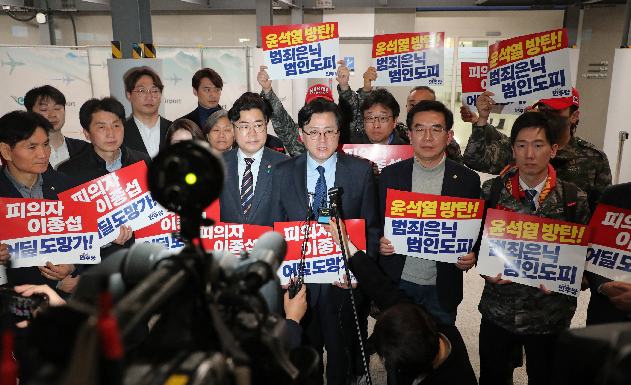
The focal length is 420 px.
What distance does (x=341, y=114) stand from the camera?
2723 mm

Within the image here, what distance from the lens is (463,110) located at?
3793mm

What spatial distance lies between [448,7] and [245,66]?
554cm

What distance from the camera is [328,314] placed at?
250 cm

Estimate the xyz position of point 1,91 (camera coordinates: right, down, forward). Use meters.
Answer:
(-4.96, -1.59, 6.69)

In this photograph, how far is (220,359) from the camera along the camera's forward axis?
1.93ft

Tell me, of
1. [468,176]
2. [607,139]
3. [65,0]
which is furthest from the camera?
[65,0]

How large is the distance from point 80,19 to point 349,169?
10.8 m

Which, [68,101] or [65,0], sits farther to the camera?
[65,0]

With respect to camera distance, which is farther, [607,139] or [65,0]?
[65,0]

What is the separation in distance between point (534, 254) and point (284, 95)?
24.5 feet

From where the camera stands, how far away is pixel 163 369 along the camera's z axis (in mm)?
548

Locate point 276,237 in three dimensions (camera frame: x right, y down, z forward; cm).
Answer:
(-9, 11, 101)

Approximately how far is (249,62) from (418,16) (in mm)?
4920

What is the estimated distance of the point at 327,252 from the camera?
2.39m

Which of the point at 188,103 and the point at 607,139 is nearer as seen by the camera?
the point at 607,139

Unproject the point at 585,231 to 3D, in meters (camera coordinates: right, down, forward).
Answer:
(1.35, 0.19, 2.11)

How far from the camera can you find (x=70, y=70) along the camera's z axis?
7355mm

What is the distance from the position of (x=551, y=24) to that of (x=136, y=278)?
480 inches

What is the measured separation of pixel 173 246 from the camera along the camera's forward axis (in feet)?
8.52

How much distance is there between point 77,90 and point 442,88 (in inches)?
343

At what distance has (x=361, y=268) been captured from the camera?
213cm

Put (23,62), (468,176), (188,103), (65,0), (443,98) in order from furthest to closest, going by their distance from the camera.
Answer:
(443,98), (65,0), (188,103), (23,62), (468,176)
